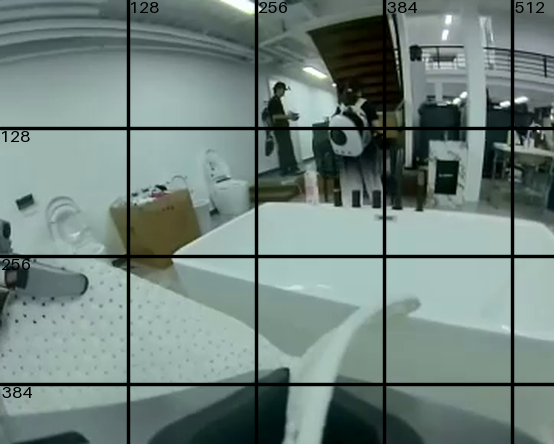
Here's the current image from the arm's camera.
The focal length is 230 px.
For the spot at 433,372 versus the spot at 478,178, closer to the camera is the spot at 433,372.
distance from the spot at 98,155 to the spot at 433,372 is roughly 11 feet
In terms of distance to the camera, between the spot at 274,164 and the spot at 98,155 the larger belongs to the spot at 274,164.
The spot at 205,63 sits 11 feet from the camera.
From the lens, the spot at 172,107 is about 10 feet away.
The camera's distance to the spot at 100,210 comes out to 8 feet.
